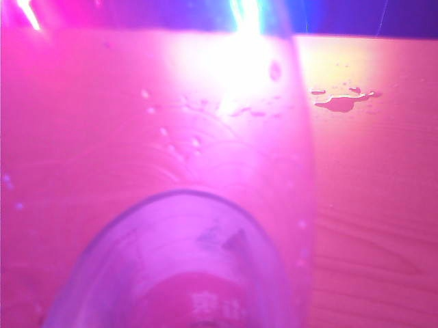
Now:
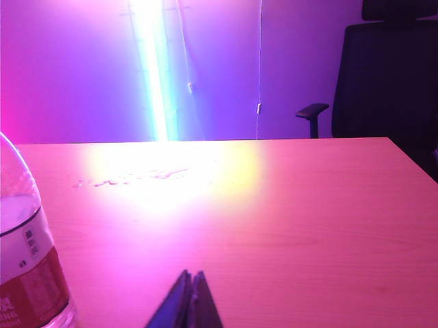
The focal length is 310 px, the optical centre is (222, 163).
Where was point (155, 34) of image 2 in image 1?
out of view
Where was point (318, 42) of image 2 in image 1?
out of view
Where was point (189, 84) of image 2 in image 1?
out of view
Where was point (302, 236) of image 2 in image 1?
out of view
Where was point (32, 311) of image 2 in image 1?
out of view
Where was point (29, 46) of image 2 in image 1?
out of view
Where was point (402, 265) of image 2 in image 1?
out of view
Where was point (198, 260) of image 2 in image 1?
out of view
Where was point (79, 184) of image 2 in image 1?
[207, 110]
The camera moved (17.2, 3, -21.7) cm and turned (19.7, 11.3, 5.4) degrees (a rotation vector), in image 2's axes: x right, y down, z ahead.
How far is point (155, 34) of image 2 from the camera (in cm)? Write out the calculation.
In image 1: out of view, so can't triangulate
Estimated depth ≈ 174.6 cm
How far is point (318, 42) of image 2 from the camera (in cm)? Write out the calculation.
In image 1: out of view, so can't triangulate
Estimated depth ≈ 163.6 cm
